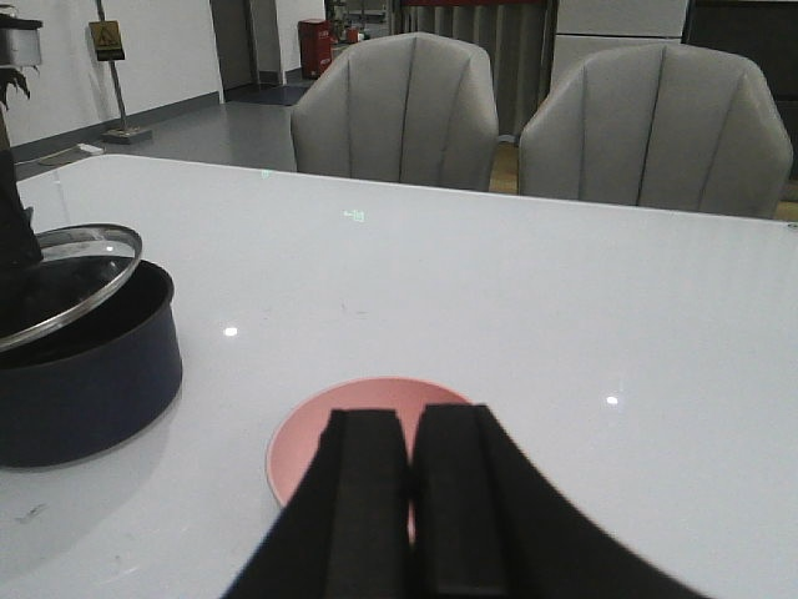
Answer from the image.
gripper pushed 10 cm where it points... still short of the pink bowl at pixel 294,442? Answer yes or no.
Yes.

Approach-axis distance from fingertips to the lid at pixel 90,261, please.
33.8 cm ahead.

Looking down from my wrist, is the pink bowl off to my left? Answer yes or no.
Yes.

What's the horizontal offset of the lid at pixel 90,261 from the tool tip in this view?
23.3 cm left to line up with the lid at pixel 90,261.

